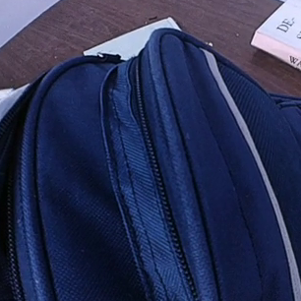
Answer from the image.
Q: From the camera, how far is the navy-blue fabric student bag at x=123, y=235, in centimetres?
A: 10.1cm or so.
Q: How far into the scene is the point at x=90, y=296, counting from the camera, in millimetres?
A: Looks like 89mm.
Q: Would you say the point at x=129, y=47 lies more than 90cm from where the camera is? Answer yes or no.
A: No.
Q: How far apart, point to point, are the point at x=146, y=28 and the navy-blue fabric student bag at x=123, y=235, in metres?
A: About 0.464m.
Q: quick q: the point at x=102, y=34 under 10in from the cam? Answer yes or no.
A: No.
